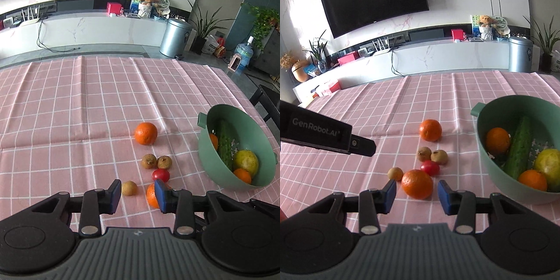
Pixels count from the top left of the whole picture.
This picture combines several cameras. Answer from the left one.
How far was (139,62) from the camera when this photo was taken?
497 mm

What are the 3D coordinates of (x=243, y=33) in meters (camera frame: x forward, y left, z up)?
(1.794, -1.663, 1.723)

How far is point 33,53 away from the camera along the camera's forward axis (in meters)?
1.162

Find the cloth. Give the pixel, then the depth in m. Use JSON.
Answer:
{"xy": [72, 96], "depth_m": 0.349}

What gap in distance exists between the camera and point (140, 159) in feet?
0.958

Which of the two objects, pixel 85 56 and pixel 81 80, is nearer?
pixel 81 80

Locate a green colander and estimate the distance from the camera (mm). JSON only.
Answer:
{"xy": [207, 137], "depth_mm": 254}

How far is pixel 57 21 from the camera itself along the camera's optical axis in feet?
3.437

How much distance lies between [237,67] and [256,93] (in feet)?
4.863

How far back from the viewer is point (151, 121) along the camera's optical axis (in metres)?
0.352

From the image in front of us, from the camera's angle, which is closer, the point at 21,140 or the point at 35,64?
the point at 21,140

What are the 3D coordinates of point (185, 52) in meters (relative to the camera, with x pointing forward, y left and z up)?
(1.697, -0.549, 1.049)

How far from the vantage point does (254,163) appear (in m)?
0.270

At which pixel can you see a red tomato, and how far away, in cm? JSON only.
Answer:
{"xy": [161, 174], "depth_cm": 25.9}

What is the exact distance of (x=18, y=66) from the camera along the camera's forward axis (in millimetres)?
391

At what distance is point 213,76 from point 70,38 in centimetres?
138.2

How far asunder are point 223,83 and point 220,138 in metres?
0.361

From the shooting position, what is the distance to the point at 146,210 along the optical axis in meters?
0.241

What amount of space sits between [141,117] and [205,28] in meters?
1.936

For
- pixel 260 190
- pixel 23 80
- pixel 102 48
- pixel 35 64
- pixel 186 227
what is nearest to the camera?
pixel 186 227
